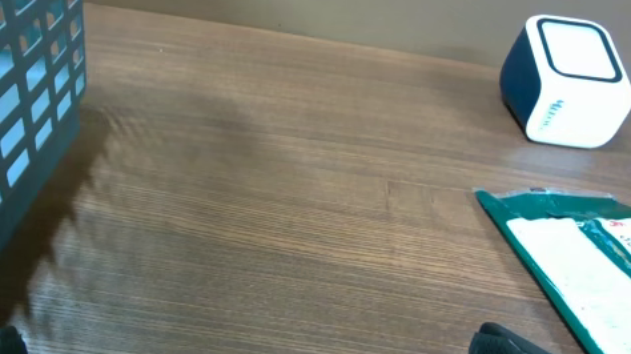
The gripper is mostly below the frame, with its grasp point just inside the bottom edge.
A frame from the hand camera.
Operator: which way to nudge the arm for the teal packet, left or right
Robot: right
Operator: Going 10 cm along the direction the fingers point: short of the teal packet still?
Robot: yes
